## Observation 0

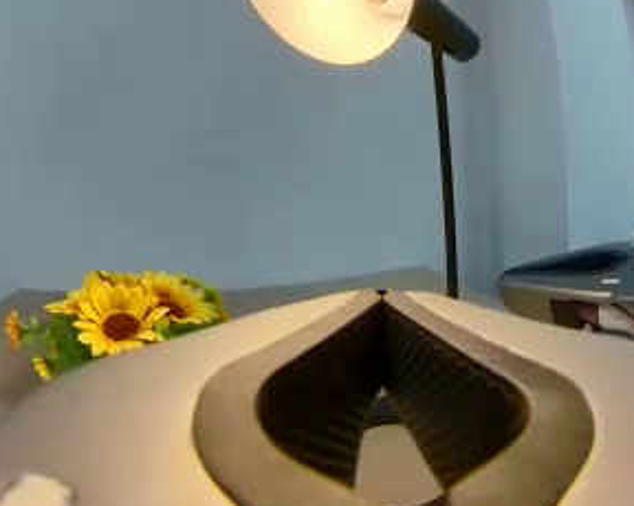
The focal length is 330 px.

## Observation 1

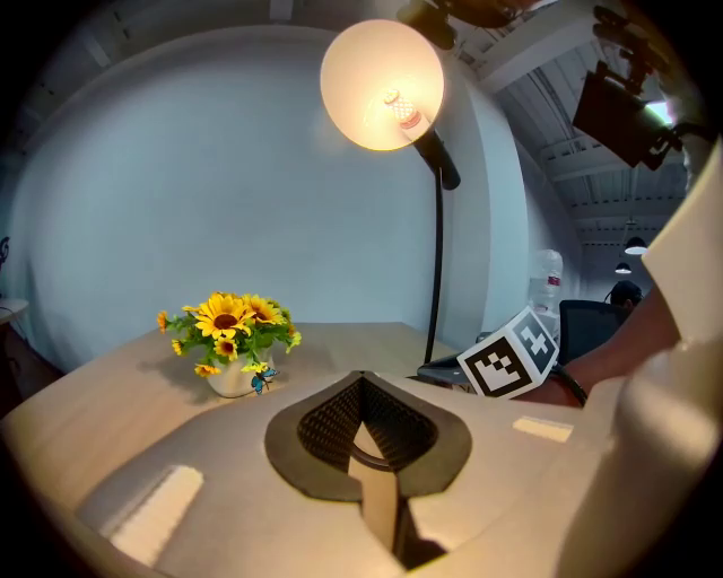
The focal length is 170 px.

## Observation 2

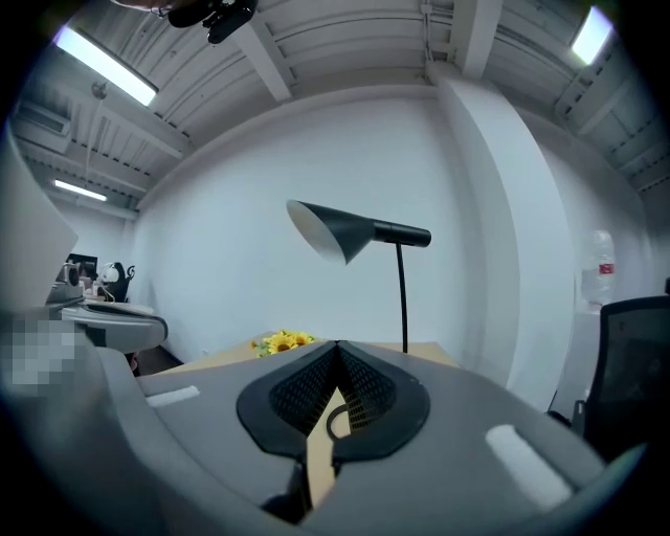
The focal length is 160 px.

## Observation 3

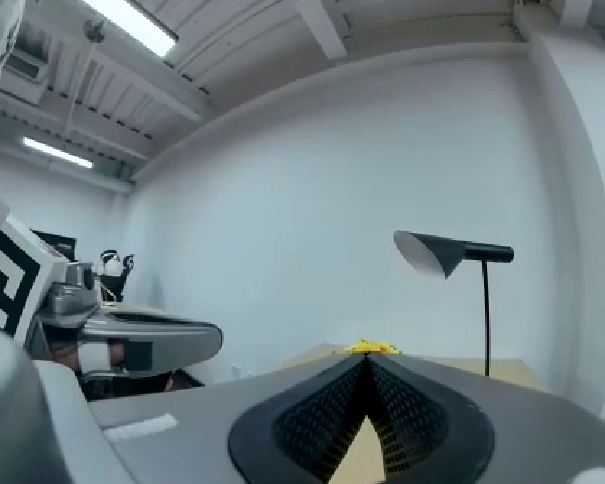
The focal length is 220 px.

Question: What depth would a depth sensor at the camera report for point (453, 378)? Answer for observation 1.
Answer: 20.5 cm

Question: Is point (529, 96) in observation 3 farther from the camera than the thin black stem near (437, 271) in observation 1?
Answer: yep

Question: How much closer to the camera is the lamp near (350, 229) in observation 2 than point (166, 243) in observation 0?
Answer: 52.3 cm

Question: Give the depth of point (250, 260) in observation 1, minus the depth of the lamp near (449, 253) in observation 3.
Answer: 25.8 cm

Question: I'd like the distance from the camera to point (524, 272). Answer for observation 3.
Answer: 64.0 cm

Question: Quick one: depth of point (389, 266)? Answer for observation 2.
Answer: 83.4 cm

